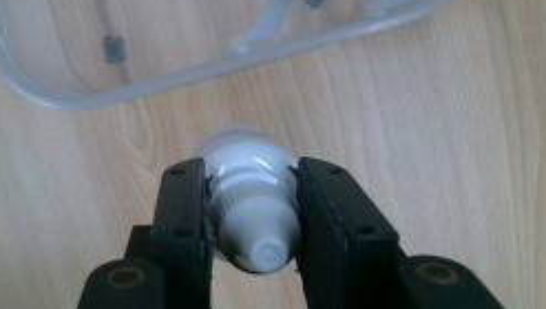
Checking: how far is the bottle at (246, 171) from my camera right now in mm? Digits only.
103
The spot at pixel (91, 67) — depth in mm? Digits only.
265
How far is the bottle at (246, 171) away from the spot at pixel (91, 67) in mm? Digits only.
197
Tell me the distance from the viewpoint to the spot at pixel (392, 14). Give it in mm. Digits only.
295
What's the depth of the spot at pixel (533, 219) in this frame in mm? Digits only.
326
